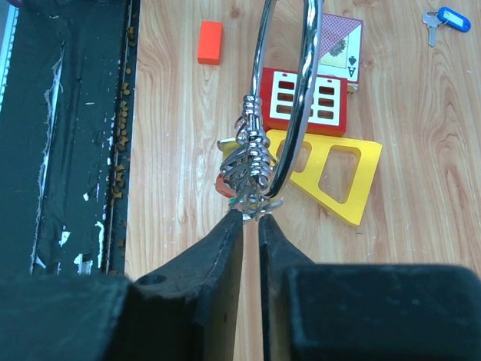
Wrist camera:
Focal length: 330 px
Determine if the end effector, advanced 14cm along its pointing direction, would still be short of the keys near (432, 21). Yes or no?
Yes

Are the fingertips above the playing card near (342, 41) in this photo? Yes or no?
No

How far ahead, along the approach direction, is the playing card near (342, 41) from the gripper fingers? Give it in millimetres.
289mm

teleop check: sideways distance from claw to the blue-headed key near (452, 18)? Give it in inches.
Right: 9.9in

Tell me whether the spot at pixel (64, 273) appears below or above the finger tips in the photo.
Below

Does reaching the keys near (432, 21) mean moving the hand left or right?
Right

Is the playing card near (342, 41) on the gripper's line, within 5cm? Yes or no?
No

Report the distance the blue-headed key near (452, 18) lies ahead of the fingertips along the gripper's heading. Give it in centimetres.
35.2cm

